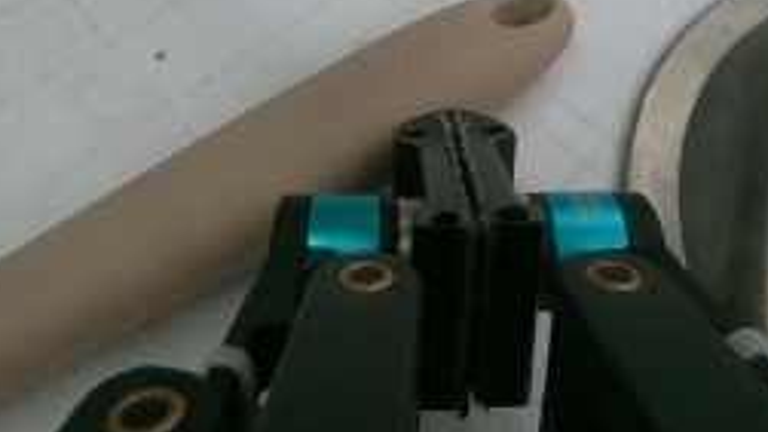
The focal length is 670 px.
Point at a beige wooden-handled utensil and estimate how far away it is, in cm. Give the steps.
Position in the image: (169, 234)
Opposite edges: (112, 195), (176, 303)
Size in the image = sqrt((176 - 112)^2 + (303 - 195)^2) = 126 px
Physical size: about 1.6 cm
Depth = focal length * physical size / size in the image = 670 * 1.6 / 126 = 8.5 cm
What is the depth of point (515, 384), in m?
0.07
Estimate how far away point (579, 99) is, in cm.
12.3
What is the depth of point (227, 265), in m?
0.09
